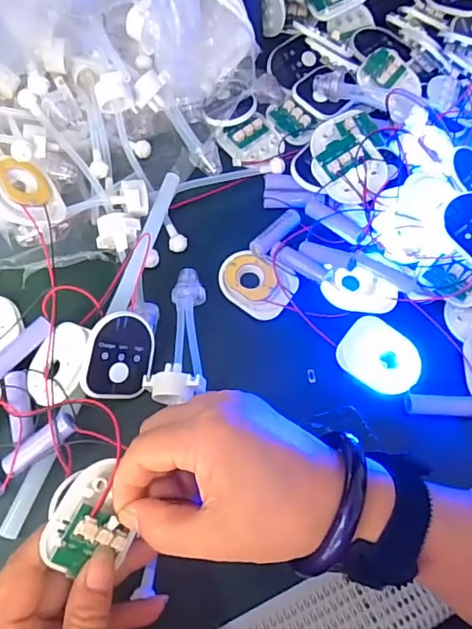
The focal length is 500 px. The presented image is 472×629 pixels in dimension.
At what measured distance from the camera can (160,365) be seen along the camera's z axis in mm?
347

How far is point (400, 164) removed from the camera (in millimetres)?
381

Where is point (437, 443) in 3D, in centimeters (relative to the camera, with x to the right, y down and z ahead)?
(13.6, 8.7, 33.7)

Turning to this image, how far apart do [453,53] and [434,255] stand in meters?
0.202

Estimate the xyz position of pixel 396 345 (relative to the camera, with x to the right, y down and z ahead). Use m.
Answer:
(0.118, 0.022, 0.366)

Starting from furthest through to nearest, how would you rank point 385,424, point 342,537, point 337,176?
point 337,176 → point 385,424 → point 342,537

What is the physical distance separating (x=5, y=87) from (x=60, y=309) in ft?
0.626

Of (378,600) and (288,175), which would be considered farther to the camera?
(288,175)

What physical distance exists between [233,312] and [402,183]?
15.8 centimetres

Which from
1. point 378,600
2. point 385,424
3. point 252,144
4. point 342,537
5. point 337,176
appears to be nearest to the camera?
point 342,537

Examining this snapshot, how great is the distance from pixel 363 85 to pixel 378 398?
0.266m

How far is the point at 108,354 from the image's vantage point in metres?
0.326

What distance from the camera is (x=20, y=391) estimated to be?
1.105 ft

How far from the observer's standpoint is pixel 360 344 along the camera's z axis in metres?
0.366

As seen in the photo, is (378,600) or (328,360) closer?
(378,600)

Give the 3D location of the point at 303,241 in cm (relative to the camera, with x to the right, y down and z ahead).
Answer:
(5.3, -5.7, 39.1)

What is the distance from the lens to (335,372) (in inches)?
14.14

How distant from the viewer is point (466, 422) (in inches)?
13.62

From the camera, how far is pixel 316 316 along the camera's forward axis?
0.375m

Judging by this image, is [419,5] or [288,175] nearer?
[288,175]

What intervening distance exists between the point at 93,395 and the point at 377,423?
0.630 feet

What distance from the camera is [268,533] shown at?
0.717 ft

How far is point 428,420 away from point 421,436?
1.2cm
